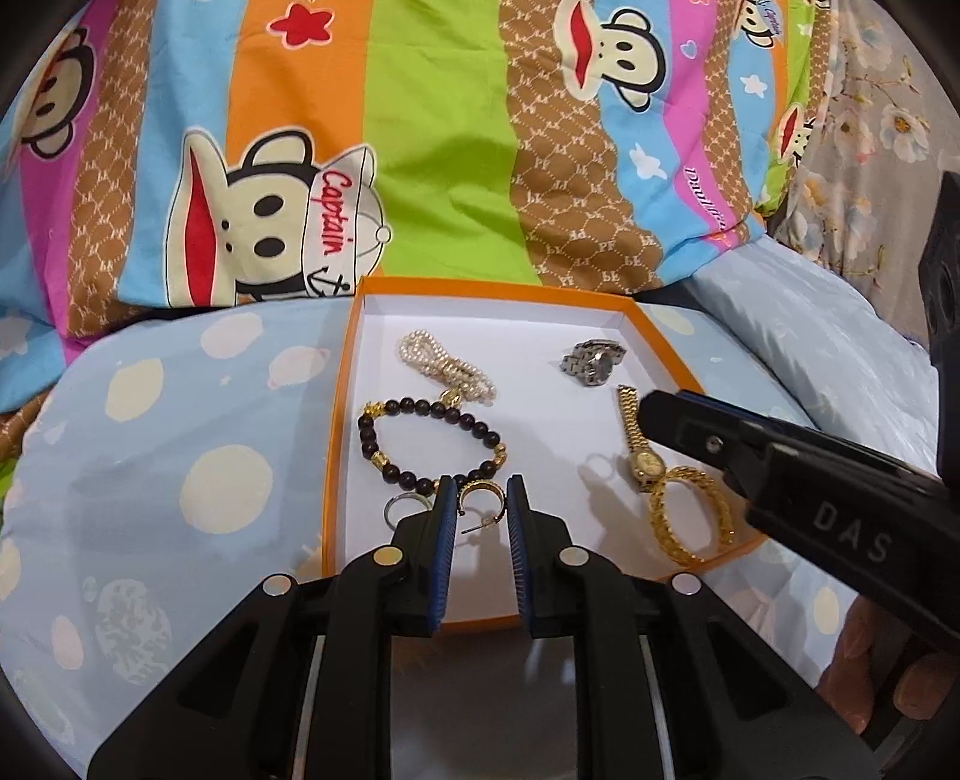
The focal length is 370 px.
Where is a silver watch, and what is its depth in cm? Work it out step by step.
Location: (591, 362)
Edge pixels: (575, 345), (611, 373)
Apparent size = sqrt((611 - 575)^2 + (373 - 345)^2) = 46 px
Real size ≈ 3.1 cm
Depth = focal length * real size / apparent size = 370 * 3.1 / 46 = 24.9 cm
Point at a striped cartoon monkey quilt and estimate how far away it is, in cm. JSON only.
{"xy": [420, 149], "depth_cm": 28.3}
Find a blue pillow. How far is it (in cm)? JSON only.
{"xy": [180, 450], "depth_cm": 14.3}
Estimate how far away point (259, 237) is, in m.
0.242
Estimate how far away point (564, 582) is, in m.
0.072
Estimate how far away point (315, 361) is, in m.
0.204
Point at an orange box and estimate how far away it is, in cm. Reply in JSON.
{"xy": [342, 384], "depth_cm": 16.3}
